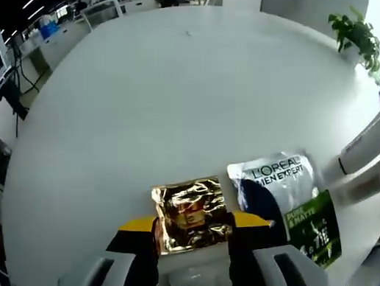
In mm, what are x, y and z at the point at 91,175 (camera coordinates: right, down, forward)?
(-113, 36, 149)

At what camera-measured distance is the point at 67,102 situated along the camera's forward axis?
22.4cm

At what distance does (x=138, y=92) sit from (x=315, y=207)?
27.3 centimetres

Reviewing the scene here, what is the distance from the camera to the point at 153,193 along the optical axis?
0.422 ft

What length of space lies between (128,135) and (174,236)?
0.406ft

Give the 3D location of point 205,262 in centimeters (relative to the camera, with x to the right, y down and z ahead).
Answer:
(1.3, 10.3, 10.4)

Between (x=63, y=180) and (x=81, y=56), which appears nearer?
(x=63, y=180)

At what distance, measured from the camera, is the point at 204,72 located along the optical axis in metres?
0.237

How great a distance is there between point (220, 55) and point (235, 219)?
289 mm

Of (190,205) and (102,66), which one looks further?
(102,66)

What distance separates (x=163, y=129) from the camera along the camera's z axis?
0.178m

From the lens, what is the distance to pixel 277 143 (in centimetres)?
16.4

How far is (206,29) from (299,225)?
1.600ft

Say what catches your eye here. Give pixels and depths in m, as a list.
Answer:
- crinkled gold foil sachet (190,213): 0.119 m
- round white desk (173,99): 0.204 m

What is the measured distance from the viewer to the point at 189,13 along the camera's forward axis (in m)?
0.523

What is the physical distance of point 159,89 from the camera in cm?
21.7

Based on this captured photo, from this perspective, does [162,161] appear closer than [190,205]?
No

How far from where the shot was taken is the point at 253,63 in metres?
0.257
